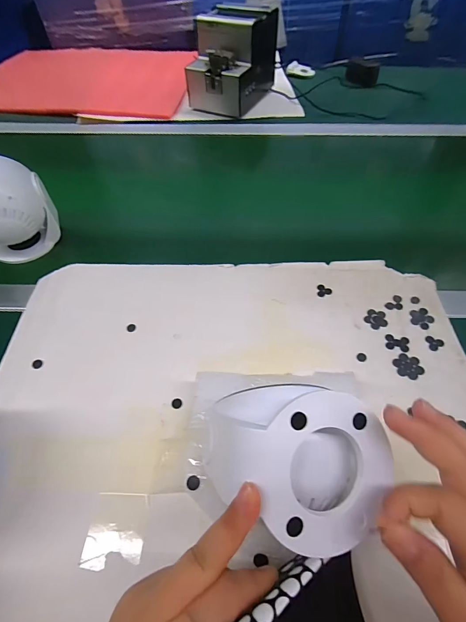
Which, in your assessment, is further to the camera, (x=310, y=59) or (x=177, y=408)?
(x=310, y=59)

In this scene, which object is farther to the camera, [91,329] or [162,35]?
[162,35]

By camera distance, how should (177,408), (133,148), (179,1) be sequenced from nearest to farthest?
(177,408), (179,1), (133,148)

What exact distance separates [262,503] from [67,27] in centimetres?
123.1

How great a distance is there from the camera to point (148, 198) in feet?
3.99

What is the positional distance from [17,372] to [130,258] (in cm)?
99.3

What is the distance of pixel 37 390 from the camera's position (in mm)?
331

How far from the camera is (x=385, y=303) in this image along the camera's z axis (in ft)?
1.28

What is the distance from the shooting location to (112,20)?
89.0 cm

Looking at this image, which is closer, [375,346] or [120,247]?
[375,346]

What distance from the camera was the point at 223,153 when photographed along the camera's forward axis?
1.17 meters

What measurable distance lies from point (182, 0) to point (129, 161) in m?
0.46

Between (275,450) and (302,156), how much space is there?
1208 millimetres

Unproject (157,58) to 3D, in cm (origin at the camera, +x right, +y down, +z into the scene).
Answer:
(-22.3, -74.3, 96.9)

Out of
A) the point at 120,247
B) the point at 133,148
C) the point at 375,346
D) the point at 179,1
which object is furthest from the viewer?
the point at 120,247

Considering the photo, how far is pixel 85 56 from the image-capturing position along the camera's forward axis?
934 mm

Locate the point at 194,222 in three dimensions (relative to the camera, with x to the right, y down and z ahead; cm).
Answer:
(-15.3, -35.1, 129.4)

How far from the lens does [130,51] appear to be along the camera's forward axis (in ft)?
3.16

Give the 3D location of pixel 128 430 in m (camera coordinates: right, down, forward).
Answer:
(-0.098, 0.112, 0.305)

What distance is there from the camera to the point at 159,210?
1247 mm

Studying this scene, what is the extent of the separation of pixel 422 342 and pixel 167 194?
1088 millimetres

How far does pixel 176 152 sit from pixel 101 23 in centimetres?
37.7

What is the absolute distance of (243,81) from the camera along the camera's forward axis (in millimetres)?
646
